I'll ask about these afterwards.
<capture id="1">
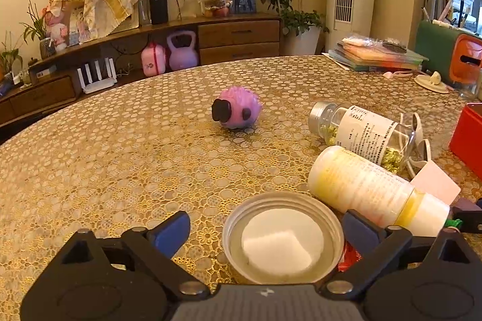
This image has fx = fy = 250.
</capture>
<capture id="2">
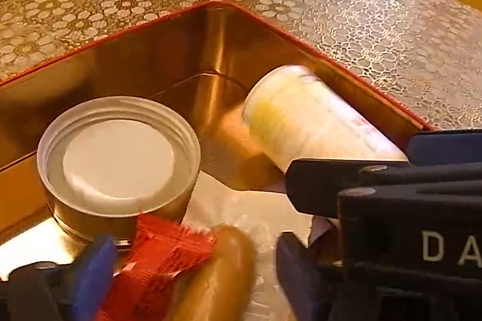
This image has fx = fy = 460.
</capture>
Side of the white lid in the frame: left.
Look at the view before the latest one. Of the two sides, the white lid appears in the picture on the right.
